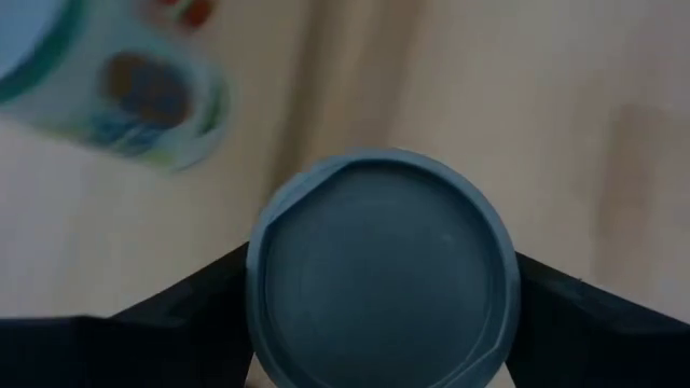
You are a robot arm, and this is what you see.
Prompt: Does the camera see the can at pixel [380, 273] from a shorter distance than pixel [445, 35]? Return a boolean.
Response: true

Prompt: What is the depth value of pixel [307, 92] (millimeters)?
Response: In camera coordinates, pixel [307, 92] has a depth of 204 millimeters.

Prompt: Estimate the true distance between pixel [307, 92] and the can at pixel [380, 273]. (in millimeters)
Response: Taking depth into account, pixel [307, 92] and the can at pixel [380, 273] are 149 millimeters apart.

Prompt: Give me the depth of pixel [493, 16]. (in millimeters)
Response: The distance between the lens and pixel [493, 16] is 192 millimeters.

